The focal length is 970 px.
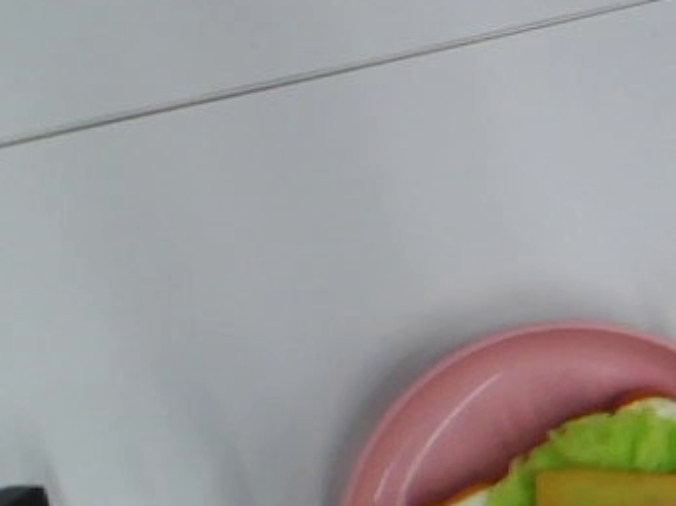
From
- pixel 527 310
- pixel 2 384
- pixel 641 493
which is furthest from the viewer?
pixel 527 310

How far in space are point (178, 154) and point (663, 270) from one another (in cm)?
21.9

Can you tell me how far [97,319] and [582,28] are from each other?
25.7 centimetres

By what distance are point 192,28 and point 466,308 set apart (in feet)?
0.56

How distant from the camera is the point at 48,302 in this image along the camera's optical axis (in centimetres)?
40.0

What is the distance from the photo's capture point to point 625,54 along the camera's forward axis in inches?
18.05

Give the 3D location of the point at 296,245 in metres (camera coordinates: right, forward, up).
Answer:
(-0.017, 0.416, 0.003)

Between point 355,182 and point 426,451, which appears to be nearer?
point 426,451

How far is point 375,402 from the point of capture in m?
0.40

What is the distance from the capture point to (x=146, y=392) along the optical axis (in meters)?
0.39

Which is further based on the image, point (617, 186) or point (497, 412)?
point (617, 186)

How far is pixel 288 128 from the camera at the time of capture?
1.413ft

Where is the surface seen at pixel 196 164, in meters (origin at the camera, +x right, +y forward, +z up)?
(-0.059, 0.422, 0.037)

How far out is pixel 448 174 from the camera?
0.43m

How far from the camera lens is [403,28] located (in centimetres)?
45.0

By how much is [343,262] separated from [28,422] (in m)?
0.14

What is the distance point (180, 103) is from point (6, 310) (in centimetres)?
11.1

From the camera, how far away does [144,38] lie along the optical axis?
17.15 inches

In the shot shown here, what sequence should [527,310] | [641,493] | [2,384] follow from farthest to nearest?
1. [527,310]
2. [2,384]
3. [641,493]

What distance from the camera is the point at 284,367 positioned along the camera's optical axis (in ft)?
1.32

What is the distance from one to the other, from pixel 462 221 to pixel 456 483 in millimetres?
114

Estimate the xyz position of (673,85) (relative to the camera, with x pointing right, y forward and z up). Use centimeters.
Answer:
(16.0, 45.7, 8.1)

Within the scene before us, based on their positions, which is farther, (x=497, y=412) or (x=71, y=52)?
(x=71, y=52)
